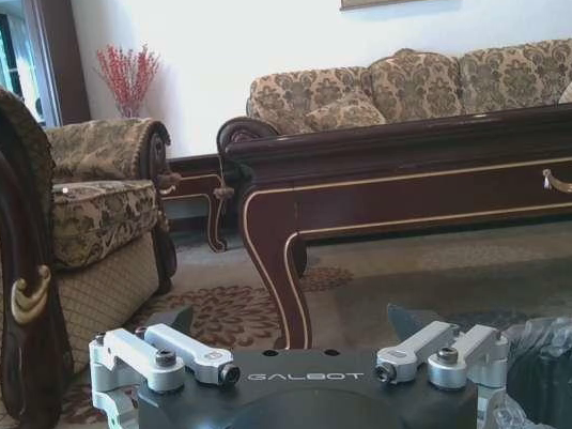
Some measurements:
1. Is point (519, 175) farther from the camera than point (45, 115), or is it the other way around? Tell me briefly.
Point (45, 115) is the more distant one.
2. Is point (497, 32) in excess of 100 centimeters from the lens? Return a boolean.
True
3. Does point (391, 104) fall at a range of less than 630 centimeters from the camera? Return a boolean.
True
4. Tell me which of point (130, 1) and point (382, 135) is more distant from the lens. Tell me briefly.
My answer is point (130, 1).
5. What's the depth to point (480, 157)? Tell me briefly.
That's 84 centimeters.
